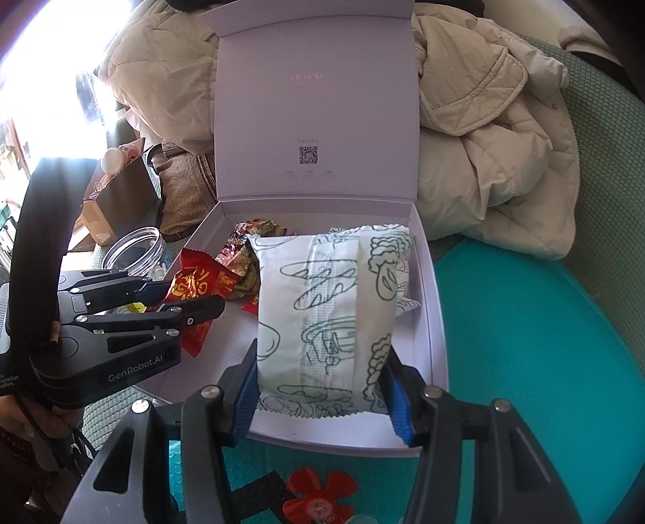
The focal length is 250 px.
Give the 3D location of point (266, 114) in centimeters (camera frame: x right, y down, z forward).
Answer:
(-5.7, -17.2, 21.5)

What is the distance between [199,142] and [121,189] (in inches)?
7.97

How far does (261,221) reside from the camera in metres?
0.21

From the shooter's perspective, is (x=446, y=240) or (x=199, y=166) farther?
(x=199, y=166)

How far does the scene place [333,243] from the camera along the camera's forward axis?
9.9 cm

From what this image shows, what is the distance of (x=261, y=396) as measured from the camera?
0.312 ft

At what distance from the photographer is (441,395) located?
0.07 metres

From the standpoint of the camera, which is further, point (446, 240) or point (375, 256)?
point (446, 240)

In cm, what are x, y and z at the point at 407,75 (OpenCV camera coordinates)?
(8.8, -20.3, 17.4)

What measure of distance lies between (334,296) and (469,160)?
241mm

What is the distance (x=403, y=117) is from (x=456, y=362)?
232mm

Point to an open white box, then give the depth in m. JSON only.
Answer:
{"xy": [433, 323], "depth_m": 0.153}

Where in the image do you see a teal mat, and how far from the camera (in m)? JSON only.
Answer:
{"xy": [524, 343], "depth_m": 0.177}

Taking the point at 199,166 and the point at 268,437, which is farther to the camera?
the point at 199,166

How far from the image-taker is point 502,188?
0.19m

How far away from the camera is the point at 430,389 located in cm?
7.6

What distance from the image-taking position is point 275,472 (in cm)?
13.6

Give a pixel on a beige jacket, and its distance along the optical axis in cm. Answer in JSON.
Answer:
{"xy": [484, 141], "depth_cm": 20.0}

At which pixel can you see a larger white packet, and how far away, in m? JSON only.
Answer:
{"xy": [331, 306], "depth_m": 0.090}

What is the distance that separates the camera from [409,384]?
81mm

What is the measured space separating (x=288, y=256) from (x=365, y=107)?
194mm
